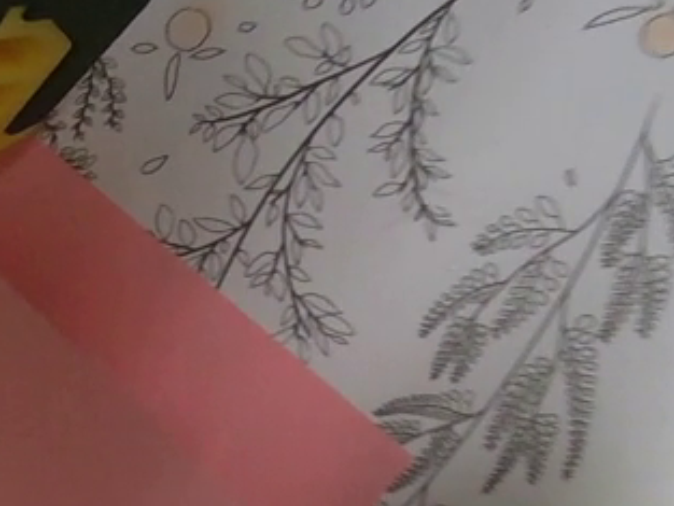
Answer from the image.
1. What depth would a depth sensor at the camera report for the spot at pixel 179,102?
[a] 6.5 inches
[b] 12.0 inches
[a] 6.5 inches
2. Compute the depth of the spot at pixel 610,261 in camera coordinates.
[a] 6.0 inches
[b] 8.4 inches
[a] 6.0 inches
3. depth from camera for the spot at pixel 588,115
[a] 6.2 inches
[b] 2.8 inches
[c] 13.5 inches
[a] 6.2 inches
